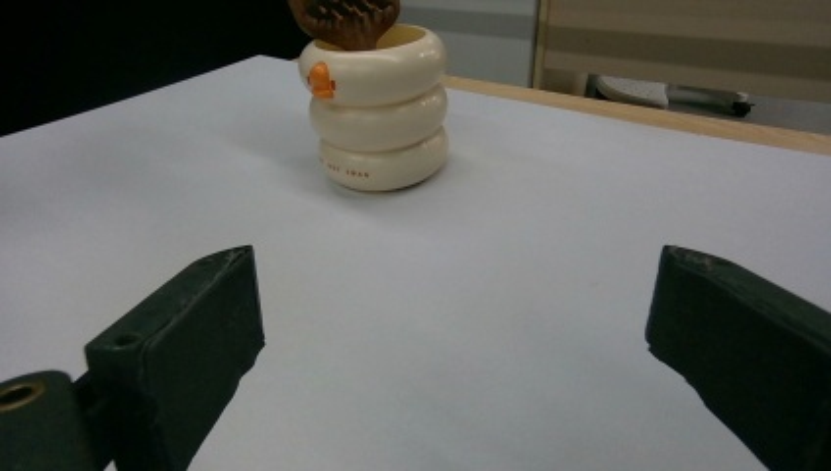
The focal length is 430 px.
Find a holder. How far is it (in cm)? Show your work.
Location: (379, 106)
Edges: (366, 33), (399, 189)
Size in the image = sqrt((399 - 366)^2 + (189 - 33)^2) = 159 px
True size ≈ 10.9 cm
Depth = focal length * true size / size in the image = 430 * 10.9 / 159 = 29.5 cm
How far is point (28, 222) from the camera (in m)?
0.319
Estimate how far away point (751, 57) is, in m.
1.115
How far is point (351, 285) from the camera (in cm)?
24.3
